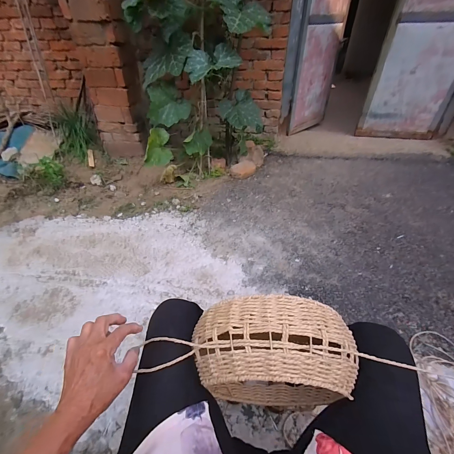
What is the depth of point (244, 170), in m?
1.759
